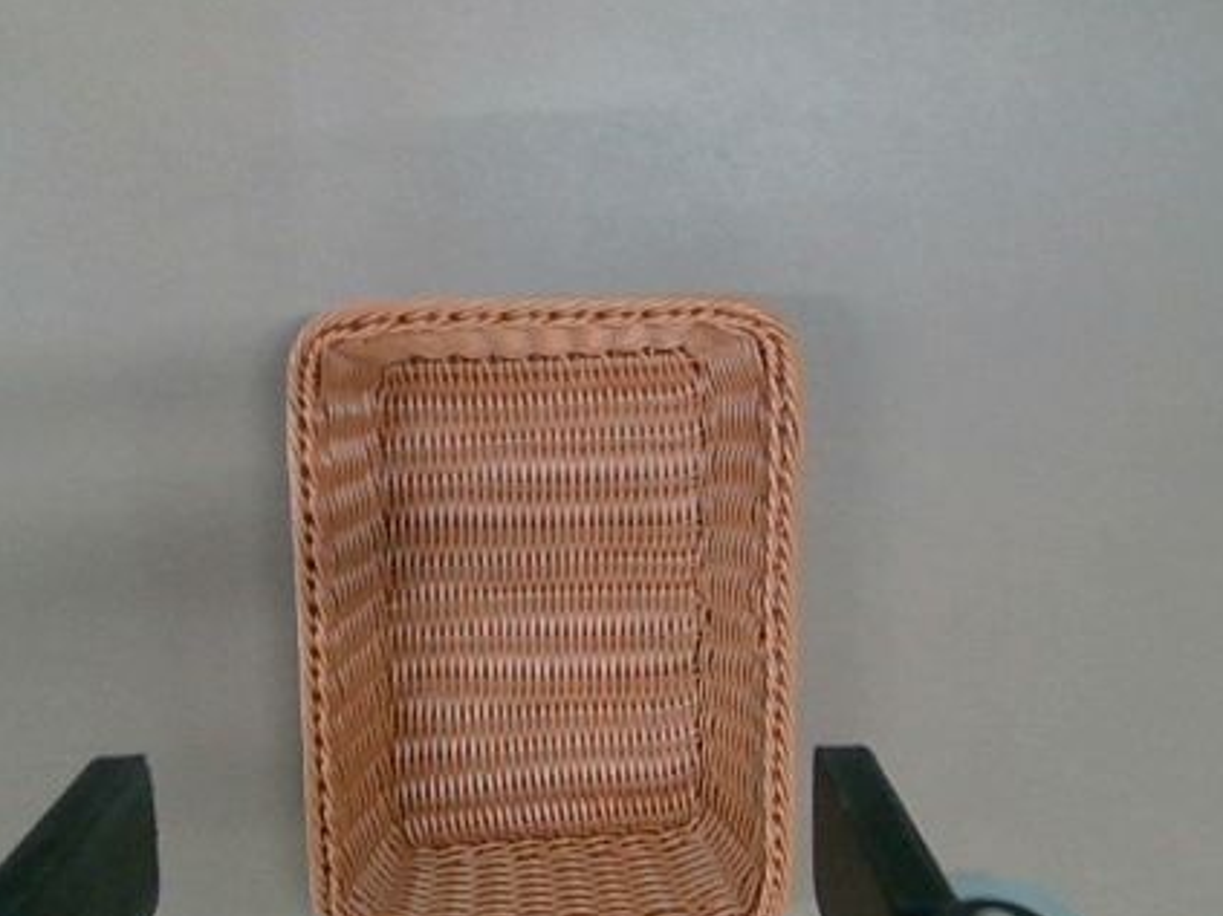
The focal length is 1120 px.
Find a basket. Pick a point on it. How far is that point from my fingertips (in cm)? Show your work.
Where the fingertips would meet: pixel (485, 770), depth ~ 16.4 cm
Basket: pixel (542, 489), depth ~ 59.2 cm
Forward = object depth - fingertip depth = 59.2 - 16.4 = 42.8 cm
Right of the fingertips ~ 0.2 cm
Down from the fingertips ~ 0.7 cm
Straight-line distance = sqrt(forward**2 + right**2 + down**2) = sqrt(42.8**2 + 0.2**2 + 0.7**2) = 42.8 cm
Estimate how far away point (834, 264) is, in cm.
58.3
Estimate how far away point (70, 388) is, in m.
0.583
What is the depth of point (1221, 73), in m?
0.573
